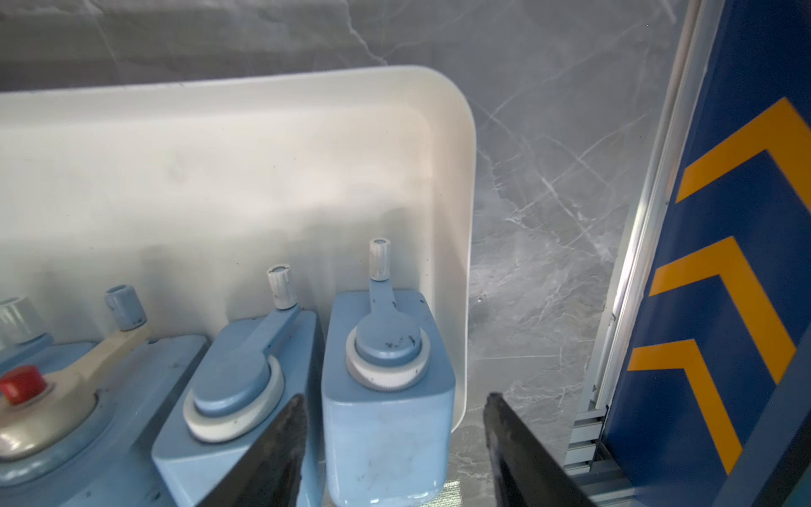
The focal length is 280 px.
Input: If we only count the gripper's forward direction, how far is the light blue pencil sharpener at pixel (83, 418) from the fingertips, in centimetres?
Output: 0.6
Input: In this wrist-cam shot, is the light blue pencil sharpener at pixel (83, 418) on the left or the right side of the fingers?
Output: left
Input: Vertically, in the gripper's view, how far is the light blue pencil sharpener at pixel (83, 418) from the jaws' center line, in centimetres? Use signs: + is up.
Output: -1.5
